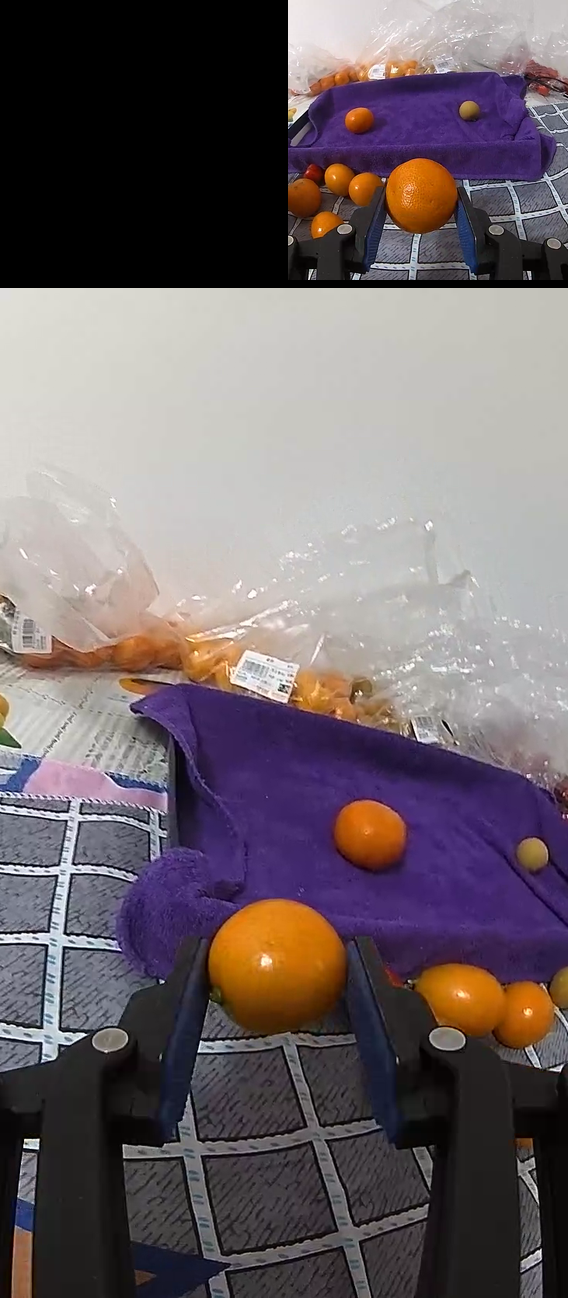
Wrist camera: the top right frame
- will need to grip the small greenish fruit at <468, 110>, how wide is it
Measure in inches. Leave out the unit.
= 1.1
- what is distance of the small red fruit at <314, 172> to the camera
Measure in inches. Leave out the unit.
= 7.9
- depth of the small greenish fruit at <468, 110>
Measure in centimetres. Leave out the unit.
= 25.1
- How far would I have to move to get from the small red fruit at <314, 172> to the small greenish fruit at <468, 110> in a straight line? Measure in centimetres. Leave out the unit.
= 20.6
